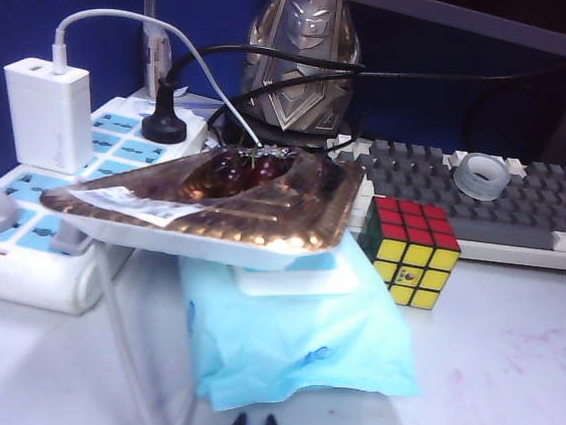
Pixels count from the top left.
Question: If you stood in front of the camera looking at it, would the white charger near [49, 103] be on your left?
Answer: No

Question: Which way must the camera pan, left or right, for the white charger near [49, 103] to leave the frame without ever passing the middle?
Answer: Right

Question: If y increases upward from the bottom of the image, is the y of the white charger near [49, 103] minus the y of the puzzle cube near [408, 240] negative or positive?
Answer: Positive

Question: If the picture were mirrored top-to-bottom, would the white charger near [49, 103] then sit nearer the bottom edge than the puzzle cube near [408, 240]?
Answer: Yes

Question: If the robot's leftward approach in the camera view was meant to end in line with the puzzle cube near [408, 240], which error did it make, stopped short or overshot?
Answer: Overshot

